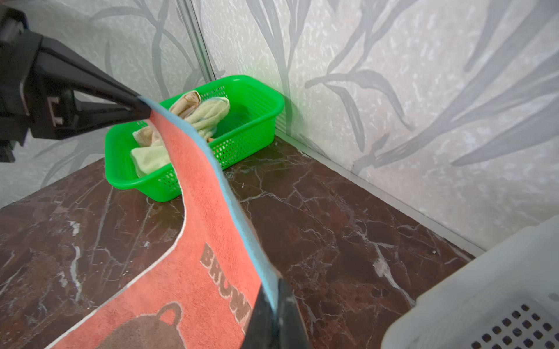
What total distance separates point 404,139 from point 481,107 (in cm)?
9.3

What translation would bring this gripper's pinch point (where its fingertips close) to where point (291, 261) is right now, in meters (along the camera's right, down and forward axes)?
(0.031, 0.074, 0.211)

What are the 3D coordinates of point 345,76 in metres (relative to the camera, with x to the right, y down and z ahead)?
(0.124, -0.157, 0.333)

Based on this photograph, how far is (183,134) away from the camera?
0.161 meters

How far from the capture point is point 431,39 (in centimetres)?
22.8

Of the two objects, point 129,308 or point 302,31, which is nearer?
point 129,308

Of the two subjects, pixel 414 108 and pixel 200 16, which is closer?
pixel 414 108

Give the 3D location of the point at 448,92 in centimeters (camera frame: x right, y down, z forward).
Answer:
(21.5, -9.5, 24.0)

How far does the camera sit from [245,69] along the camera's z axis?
1.799 ft

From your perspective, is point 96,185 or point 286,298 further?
point 96,185

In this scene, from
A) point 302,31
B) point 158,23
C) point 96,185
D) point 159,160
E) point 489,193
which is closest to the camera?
point 489,193

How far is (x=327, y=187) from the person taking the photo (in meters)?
0.387

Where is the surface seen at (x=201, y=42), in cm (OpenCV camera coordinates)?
(-23.1, -40.9, 64.4)

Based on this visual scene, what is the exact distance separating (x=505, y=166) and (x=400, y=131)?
0.119 metres

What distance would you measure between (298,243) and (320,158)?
20.6cm

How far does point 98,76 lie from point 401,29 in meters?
0.332

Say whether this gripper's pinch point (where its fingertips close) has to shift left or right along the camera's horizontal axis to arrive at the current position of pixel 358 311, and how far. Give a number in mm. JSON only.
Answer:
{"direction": "right", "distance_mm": 112}

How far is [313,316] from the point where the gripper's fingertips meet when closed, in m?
0.209

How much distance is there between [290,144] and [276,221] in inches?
7.96

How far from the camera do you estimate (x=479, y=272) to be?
0.567 ft

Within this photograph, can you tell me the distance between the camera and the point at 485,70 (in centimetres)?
20.8

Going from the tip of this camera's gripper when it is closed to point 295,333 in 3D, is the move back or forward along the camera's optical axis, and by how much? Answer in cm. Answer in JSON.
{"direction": "back", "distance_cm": 3.1}

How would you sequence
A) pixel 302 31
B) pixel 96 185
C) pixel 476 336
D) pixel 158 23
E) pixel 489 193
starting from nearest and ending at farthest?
pixel 476 336, pixel 489 193, pixel 302 31, pixel 96 185, pixel 158 23

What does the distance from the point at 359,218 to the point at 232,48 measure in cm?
51.9

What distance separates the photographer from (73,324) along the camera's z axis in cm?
28.9

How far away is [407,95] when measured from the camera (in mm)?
276

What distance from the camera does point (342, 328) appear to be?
24.4 centimetres
